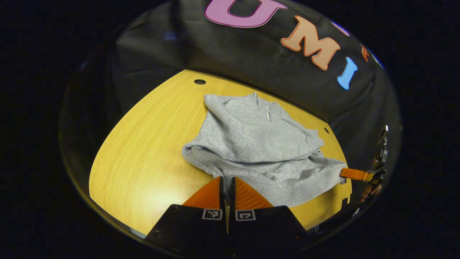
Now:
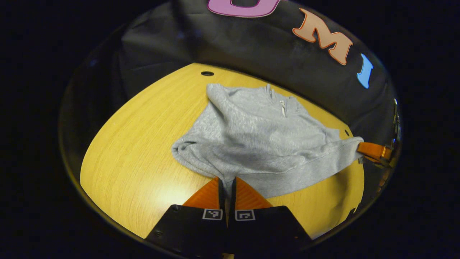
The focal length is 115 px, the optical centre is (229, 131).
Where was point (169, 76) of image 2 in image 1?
[164, 84]
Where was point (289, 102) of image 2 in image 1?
[273, 108]
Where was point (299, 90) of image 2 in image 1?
[282, 95]
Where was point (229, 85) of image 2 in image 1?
[221, 93]
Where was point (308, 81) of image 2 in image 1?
[290, 87]
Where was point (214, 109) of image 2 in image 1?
[213, 118]
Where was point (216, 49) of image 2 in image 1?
[207, 58]
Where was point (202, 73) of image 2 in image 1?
[195, 81]
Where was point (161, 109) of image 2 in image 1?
[166, 118]
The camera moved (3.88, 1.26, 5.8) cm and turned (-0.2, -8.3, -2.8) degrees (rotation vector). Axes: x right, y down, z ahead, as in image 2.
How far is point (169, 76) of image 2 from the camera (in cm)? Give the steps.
Same point in image 1: (164, 84)
Lens distortion: too large to triangulate
Estimated depth ≈ 36.8 cm
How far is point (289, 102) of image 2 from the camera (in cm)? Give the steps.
Same point in image 1: (273, 108)
Lens distortion: too large to triangulate
Estimated depth ≈ 34.8 cm
